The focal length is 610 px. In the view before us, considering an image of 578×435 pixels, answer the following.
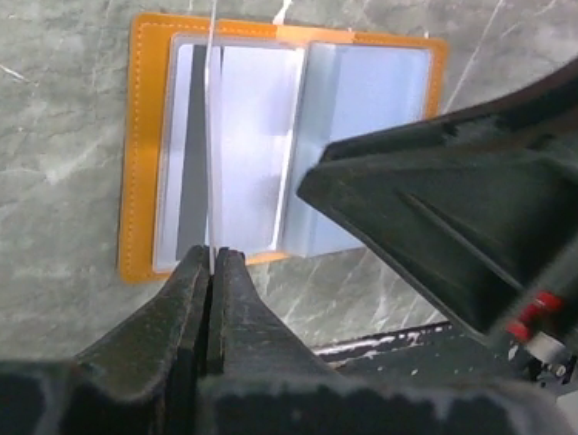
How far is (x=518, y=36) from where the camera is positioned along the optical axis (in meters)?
0.327

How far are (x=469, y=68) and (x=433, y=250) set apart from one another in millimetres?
148

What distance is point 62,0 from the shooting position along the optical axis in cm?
18.9

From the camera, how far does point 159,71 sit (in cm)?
21.5

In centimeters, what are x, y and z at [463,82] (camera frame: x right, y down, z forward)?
(8.9, -6.9, 31.4)

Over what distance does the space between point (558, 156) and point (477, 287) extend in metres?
0.053

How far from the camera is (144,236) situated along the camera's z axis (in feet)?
0.769

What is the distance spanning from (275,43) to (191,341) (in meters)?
0.173

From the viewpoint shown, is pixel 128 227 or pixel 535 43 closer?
pixel 128 227

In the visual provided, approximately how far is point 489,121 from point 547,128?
0.037 metres

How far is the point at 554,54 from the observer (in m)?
0.350

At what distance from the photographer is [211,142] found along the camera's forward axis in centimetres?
23.2

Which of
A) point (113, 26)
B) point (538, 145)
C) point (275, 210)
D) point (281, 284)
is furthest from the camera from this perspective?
point (281, 284)

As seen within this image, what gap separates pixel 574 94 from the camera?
0.643 feet

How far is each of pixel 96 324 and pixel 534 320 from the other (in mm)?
161

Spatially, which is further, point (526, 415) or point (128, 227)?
point (128, 227)

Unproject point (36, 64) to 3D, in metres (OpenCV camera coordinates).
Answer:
(-0.084, -0.051, 0.192)

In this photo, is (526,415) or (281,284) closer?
(526,415)

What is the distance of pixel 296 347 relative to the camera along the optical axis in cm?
8.8

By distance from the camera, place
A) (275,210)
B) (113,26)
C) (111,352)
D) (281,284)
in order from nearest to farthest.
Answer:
(111,352) → (113,26) → (275,210) → (281,284)

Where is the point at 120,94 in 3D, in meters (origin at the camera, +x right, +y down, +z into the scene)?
(-0.061, -0.044, 0.212)

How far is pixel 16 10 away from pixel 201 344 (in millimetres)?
145

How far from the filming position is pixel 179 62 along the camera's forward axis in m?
0.217
